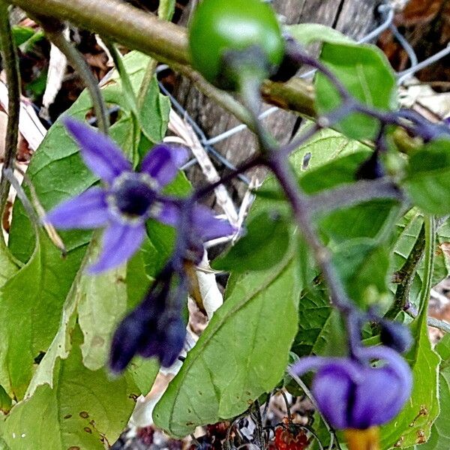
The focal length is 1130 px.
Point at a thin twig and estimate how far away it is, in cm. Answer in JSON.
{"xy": [79, 68], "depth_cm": 13.4}
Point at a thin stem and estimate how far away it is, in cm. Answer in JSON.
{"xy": [309, 231], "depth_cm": 8.8}
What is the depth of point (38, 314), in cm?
15.6
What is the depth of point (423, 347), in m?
0.138
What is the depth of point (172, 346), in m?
0.098
